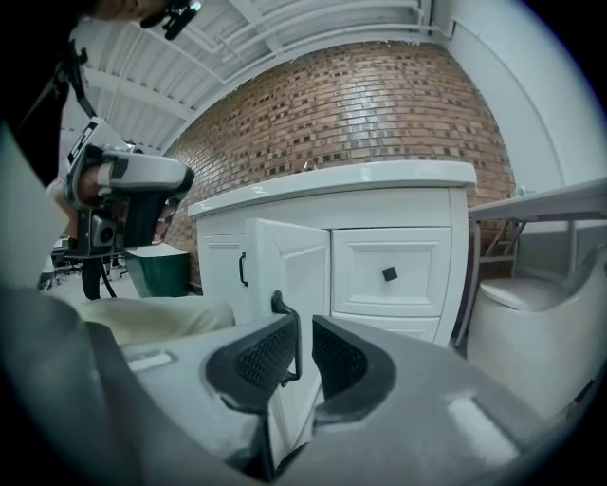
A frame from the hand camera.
In camera coordinates, the surface at (246, 131) has a depth of 106 cm.
Relative to the camera, the surface at (309, 226) sits at a depth of 38 cm.
Of the two, the surface at (223, 164) and the surface at (383, 251), the one nearest the camera is the surface at (383, 251).
From the viewpoint of this photo, the surface at (356, 113) is 73 cm away.
The z-distance from the camera to the surface at (209, 209) is 49 cm.
The surface at (209, 209) and the surface at (223, 164) are 100 cm apart.
The segment joining the surface at (356, 113) and the surface at (309, 226) has a length of 95 cm.
In this image, the depth of the surface at (239, 246) is roughly 49 cm.
